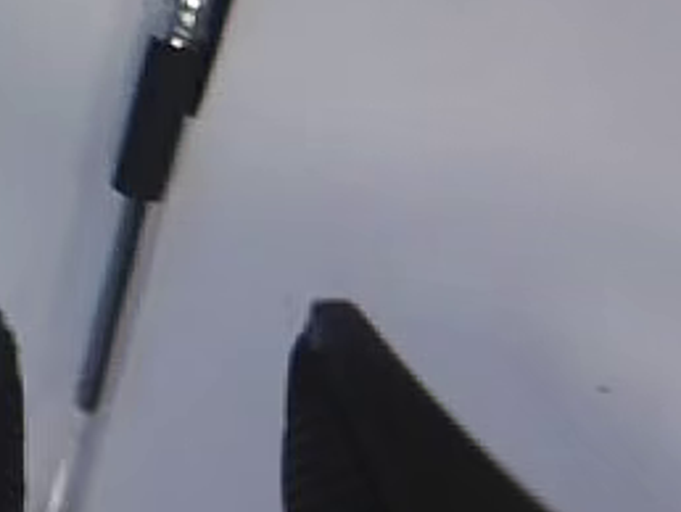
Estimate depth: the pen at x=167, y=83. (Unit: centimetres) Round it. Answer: I'd say 23 centimetres.
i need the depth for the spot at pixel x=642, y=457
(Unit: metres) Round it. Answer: Somewhere near 0.28 metres.
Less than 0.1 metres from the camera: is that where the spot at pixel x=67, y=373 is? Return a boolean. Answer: false
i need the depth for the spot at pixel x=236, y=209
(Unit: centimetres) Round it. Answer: That's 25 centimetres.
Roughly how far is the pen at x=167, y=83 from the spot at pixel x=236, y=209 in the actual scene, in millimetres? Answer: Just about 32 millimetres.
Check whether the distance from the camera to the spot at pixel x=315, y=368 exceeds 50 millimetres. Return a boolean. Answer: true
